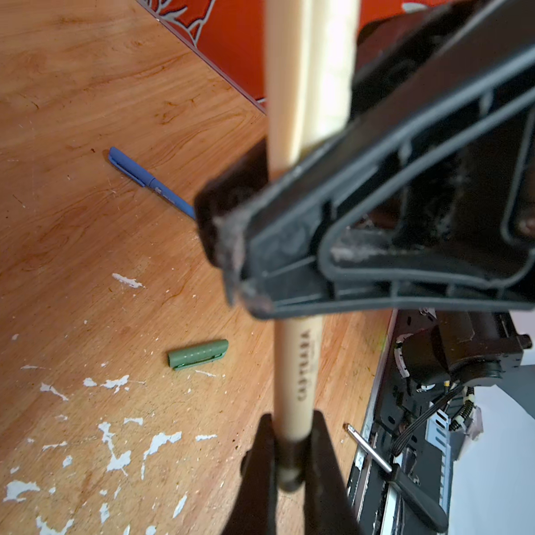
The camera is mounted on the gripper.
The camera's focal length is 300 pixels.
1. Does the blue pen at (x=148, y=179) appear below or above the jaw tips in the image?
above
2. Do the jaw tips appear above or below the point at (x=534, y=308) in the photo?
below
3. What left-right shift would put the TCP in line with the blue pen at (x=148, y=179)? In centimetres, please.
left by 15.9 cm
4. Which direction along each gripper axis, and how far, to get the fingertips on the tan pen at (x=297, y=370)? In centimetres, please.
right by 0.3 cm / up by 3.8 cm / back by 1.4 cm
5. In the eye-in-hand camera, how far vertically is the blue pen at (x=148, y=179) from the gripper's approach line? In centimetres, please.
up by 0.5 cm
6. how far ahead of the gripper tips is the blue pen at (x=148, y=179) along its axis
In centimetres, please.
approx. 29.6 cm
